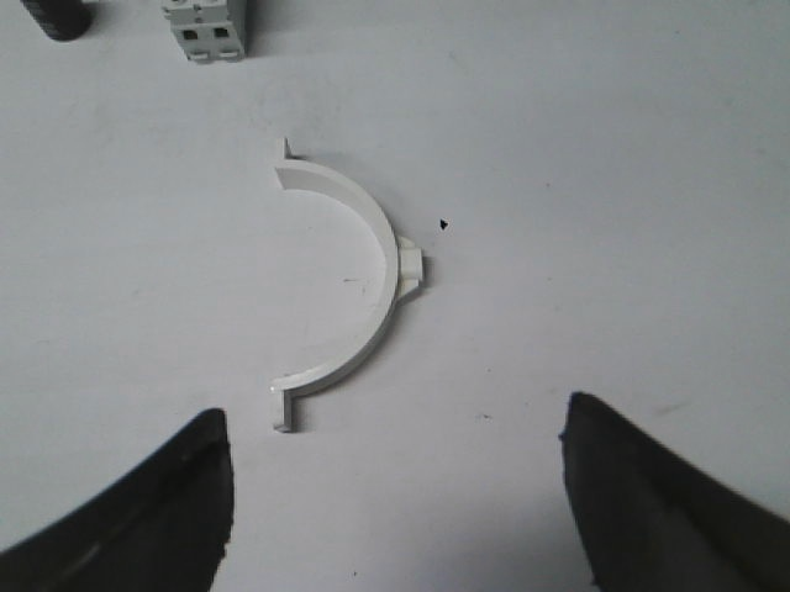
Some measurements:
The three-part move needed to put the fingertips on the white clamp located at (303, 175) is 5.1cm left, 1.1cm up and 21.9cm forward.
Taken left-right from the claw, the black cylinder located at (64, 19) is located 19.9cm left.
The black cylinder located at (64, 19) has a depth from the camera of 36.4cm.
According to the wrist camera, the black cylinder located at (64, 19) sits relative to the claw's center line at 8.9cm up.
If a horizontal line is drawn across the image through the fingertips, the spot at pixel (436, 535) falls below it.
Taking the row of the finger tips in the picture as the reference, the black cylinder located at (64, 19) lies above it.
